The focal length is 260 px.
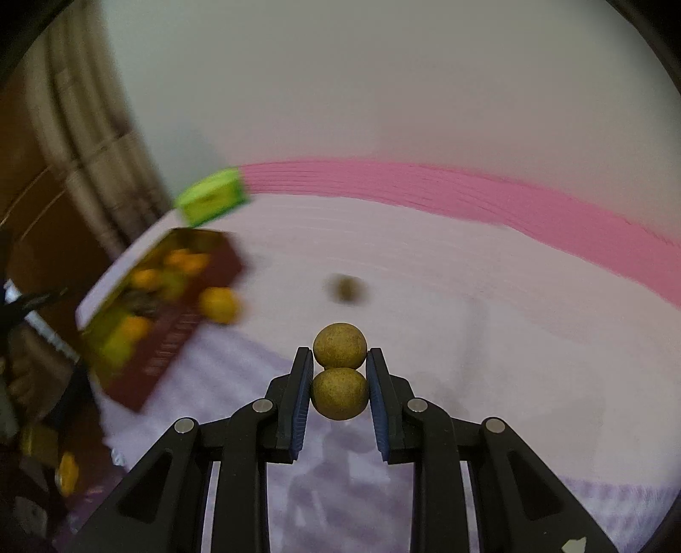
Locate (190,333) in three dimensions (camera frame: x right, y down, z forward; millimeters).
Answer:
(-158, 48, 245)

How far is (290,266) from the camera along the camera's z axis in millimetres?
294

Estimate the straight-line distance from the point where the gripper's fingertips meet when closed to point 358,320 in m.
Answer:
0.097

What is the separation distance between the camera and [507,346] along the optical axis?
6.89 inches

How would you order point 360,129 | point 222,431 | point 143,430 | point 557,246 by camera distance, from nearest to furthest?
point 222,431 < point 143,430 < point 557,246 < point 360,129

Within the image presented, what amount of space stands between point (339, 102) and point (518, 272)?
412 millimetres

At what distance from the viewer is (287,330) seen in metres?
0.232

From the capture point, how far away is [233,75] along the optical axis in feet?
1.392

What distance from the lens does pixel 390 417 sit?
7.3 centimetres

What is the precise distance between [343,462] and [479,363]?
12.2cm

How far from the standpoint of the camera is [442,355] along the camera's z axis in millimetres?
186

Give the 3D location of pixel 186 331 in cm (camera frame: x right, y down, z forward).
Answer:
(-15.9, 4.5, 24.1)

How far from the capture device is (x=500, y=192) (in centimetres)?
31.8

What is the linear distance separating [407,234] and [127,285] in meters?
0.399

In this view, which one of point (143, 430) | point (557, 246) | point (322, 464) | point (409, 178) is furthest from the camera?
point (409, 178)

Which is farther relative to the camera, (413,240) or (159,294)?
(159,294)

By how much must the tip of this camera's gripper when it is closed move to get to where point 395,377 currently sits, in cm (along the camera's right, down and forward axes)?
(2.0, -0.3, -3.5)

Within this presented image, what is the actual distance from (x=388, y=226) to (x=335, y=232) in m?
0.065

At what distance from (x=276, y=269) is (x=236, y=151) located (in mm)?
528

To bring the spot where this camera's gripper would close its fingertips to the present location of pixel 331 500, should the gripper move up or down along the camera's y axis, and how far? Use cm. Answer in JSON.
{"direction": "down", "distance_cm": 10.1}

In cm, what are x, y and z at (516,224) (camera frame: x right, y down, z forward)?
(22.2, -7.9, 26.6)

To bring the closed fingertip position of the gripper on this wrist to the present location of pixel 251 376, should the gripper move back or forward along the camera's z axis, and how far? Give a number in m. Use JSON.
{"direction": "forward", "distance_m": 0.075}

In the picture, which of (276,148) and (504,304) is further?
(276,148)

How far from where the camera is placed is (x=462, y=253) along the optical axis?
254mm

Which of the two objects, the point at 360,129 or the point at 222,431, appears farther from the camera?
the point at 360,129

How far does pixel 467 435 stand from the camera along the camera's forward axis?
65 mm

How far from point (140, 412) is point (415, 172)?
50.8 centimetres
